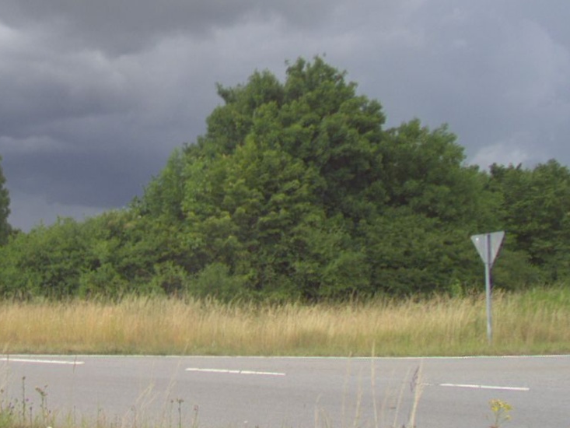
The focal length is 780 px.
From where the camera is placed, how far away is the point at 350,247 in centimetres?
2907

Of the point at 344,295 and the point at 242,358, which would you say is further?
the point at 344,295

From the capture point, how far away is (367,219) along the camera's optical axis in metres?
30.7

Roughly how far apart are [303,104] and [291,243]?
6.52 meters

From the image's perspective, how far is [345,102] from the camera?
107 ft

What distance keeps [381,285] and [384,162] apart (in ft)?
22.4

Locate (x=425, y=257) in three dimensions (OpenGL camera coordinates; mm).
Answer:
(4793, -1512, -29251)

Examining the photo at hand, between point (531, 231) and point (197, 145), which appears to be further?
point (531, 231)

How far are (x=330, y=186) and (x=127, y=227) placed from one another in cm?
787

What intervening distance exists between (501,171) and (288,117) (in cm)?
1272

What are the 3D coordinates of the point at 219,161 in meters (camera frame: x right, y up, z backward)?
(-2.40, 1.88, -28.82)

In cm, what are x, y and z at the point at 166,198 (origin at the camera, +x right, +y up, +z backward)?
(-429, 56, -2830)

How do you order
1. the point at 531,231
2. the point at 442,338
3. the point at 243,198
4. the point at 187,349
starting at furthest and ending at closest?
the point at 531,231 > the point at 243,198 > the point at 442,338 > the point at 187,349

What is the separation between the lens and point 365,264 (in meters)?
29.0

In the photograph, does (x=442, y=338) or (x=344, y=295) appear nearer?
(x=442, y=338)

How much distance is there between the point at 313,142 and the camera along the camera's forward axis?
102 ft

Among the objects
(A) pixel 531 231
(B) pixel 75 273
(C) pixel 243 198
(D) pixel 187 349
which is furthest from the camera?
(A) pixel 531 231

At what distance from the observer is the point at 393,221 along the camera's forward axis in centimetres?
3113

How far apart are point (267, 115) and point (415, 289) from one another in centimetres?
812

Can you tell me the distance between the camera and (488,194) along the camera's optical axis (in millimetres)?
36716

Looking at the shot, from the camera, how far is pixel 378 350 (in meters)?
15.3

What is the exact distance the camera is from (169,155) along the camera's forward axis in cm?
2856

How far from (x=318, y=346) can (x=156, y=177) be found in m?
14.2
